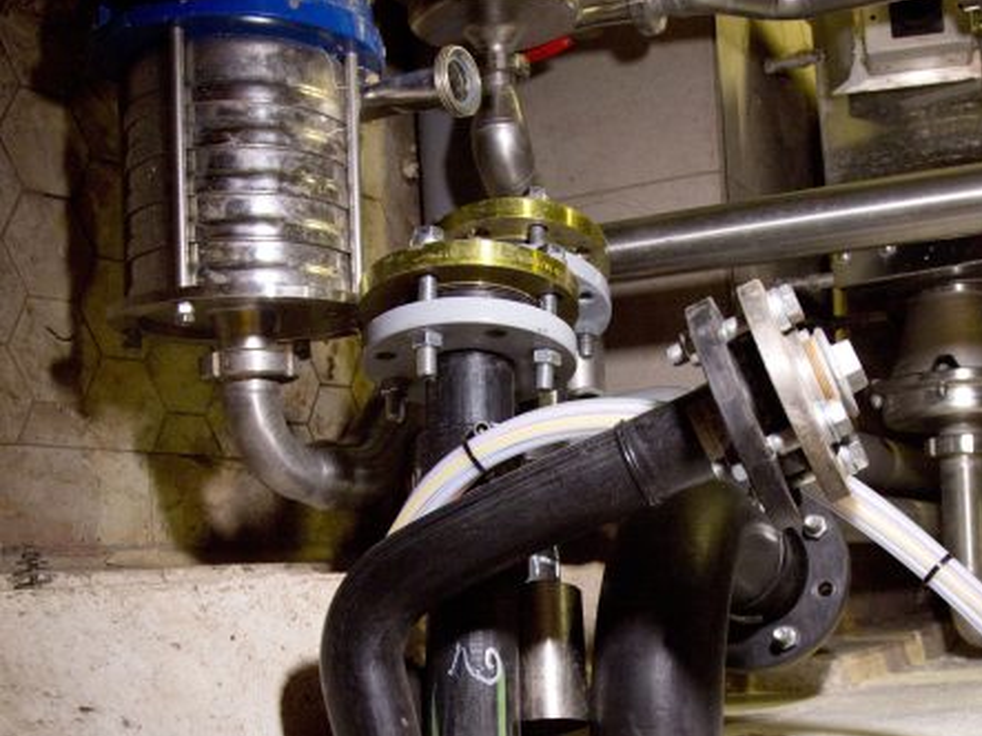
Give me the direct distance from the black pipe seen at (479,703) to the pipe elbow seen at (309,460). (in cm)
40.5
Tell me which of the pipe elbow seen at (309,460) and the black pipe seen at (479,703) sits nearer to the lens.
black pipe
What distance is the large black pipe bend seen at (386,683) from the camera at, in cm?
142.2
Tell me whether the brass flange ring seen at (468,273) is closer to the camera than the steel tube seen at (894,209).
Yes
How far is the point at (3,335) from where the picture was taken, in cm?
182.3
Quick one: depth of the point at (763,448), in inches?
48.0
